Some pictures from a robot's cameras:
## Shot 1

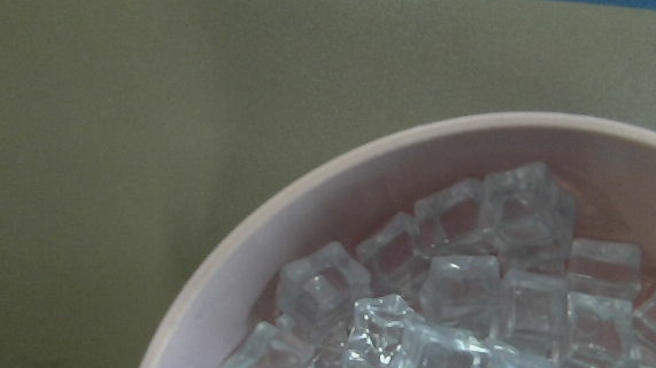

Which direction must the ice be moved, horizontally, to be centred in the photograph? left
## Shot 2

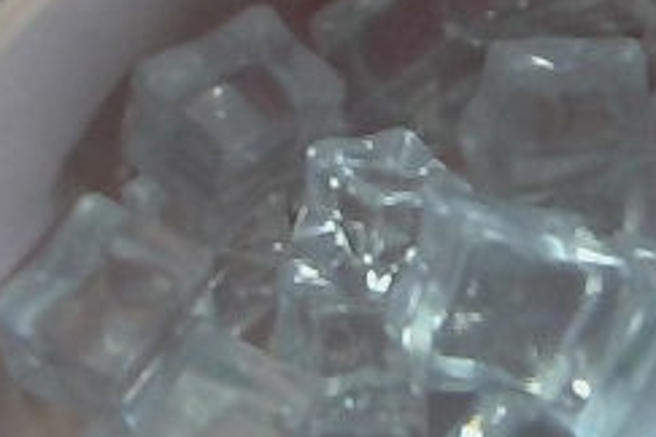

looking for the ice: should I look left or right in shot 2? right
